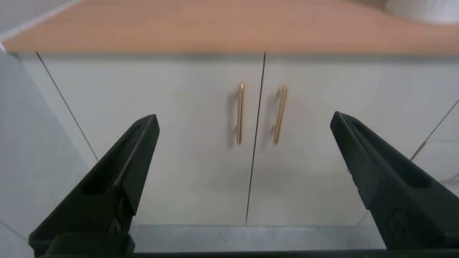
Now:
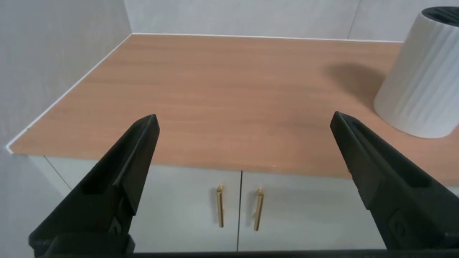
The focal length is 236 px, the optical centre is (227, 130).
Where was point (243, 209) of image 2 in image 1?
[261, 124]
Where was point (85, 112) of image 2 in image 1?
[83, 21]
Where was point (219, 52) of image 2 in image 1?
out of view
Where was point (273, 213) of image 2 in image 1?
[293, 126]
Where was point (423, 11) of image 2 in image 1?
out of view
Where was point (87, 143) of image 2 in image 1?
[91, 37]
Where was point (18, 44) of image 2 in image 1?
out of view
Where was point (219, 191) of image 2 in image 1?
[240, 90]
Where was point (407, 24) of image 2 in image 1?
out of view
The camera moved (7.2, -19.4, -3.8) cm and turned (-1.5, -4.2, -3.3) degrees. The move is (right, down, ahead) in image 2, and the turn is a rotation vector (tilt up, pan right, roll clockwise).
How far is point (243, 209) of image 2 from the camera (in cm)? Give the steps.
Match in image 1: (261, 124)
Lens distortion: small
Corrected for the turn = (261, 124) rotated by (1.5, 4.2, 3.3) degrees = (279, 120)
Parallax in y = 120 - 209 = -89 px
Pixels from centre = 120 - 130 = -10 px
Depth = (focal length * move down - pixels from centre * move ahead) / parallax = (236 * (-19.4) - (-10) * (-3.8)) / (-89) = (-4578.4 - 38) / (-89) = -4616.4 / (-89) = 51.9 cm
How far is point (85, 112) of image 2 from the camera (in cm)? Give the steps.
Match in image 1: (83, 21)
Lens distortion: small
Corrected for the turn = (83, 21) rotated by (1.5, 4.2, 3.3) degrees = (111, 10)
Parallax in y = 10 - 112 = -102 px
Pixels from centre = 10 - 130 = -120 px
Depth = (focal length * move down - pixels from centre * move ahead) / parallax = (236 * (-19.4) - (-120) * (-3.8)) / (-102) = (-4578.4 - 456) / (-102) = -5034.4 / (-102) = 49.4 cm
